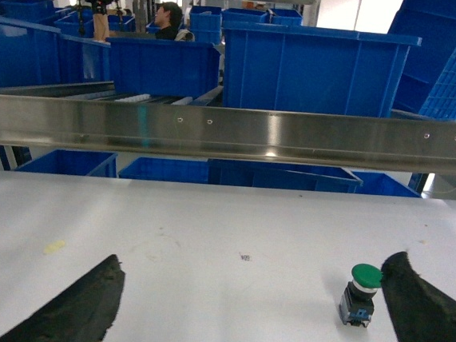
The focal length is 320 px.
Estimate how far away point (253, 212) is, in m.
0.608
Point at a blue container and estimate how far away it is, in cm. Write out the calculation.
Location: (280, 68)
Endpoints: (225, 64), (400, 75)
Size in pixels = √((400 - 225)² + (75 - 64)²) = 175 px
Actual size ≈ 31.8 cm
Depth = focal length · actual size / size in pixels = 320 · 31.8 / 175 = 58.1 cm
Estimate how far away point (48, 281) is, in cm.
43.7
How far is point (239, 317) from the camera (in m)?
0.400
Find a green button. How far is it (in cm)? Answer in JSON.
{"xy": [366, 274], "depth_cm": 36.4}
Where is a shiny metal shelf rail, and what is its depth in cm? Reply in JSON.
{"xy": [27, 117], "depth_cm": 62.1}
